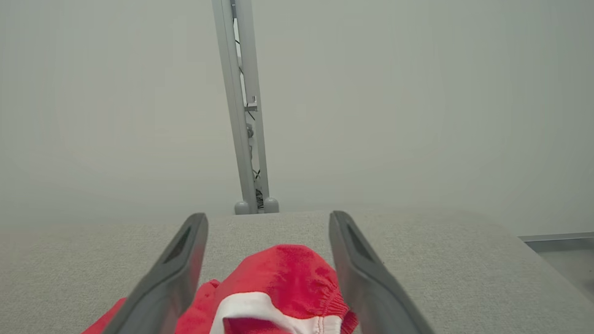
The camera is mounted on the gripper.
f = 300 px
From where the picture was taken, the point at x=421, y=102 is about 72.0 cm away.
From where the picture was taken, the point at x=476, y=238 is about 41.2 cm away.
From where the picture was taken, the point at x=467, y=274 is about 34.2 cm away.
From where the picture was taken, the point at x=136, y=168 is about 72.8 cm away.
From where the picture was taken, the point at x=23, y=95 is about 64.0 cm away.
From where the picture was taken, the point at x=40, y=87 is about 63.9 cm away.
